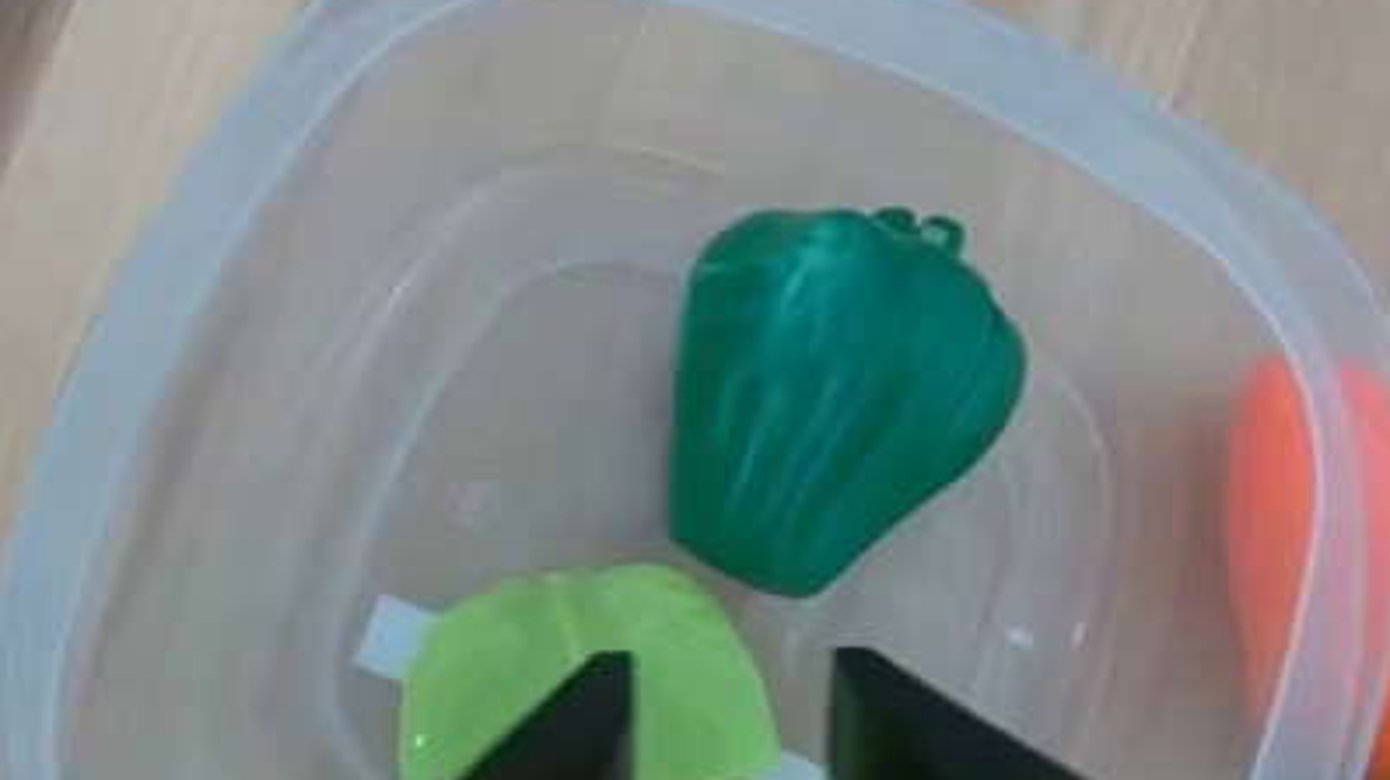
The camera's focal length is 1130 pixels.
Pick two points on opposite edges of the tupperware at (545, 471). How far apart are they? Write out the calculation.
Real size ≈ 21.0 cm
Edge pixels: (91, 339), (1375, 714)
Apparent size = √((1375 - 91)² + (714 - 339)²) = 1338 px
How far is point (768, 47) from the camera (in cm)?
20.2
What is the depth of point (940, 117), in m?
0.201
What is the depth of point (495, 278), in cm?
19.6
